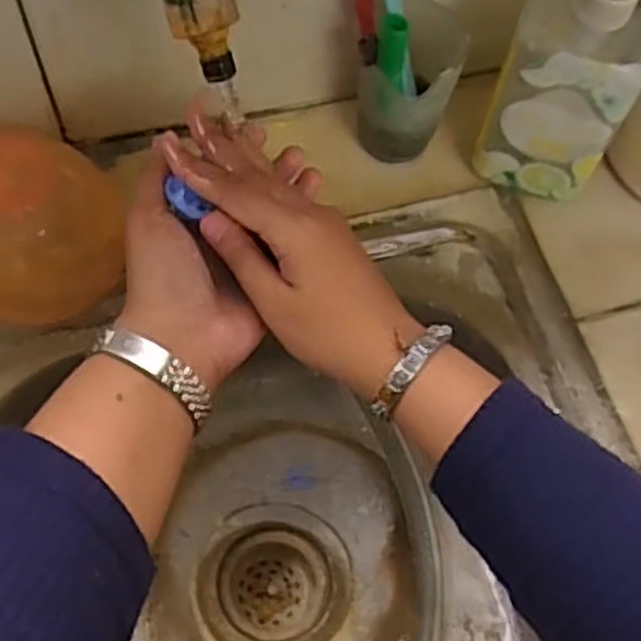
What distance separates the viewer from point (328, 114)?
596mm

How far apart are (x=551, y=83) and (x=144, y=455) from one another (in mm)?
316

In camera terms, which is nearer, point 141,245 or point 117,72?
point 141,245

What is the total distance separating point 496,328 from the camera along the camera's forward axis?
0.544 m

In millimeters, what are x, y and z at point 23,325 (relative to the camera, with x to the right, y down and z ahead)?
(-187, 3, 513)

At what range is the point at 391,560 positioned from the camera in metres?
0.576

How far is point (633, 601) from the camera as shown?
323 mm

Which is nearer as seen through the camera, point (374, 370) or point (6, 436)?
point (6, 436)

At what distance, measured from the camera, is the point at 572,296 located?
54.2cm

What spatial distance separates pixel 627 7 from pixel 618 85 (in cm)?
4.3

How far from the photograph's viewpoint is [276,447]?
0.608m

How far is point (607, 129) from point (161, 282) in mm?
295

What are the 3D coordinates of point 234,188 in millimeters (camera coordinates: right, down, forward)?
(-40, -61, 380)

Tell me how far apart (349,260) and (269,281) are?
0.127ft

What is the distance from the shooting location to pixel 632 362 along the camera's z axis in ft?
1.717

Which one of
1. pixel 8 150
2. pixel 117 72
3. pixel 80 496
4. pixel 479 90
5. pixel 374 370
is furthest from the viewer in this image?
pixel 479 90

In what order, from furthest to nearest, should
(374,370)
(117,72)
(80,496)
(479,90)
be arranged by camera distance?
(479,90) > (117,72) > (374,370) > (80,496)

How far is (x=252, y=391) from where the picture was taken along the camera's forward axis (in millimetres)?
617

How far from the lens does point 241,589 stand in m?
0.621

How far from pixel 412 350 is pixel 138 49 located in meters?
0.271

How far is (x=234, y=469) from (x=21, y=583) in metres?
0.322

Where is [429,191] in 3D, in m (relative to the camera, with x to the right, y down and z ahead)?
(0.076, -0.089, 0.574)

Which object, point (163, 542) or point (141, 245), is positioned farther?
point (163, 542)
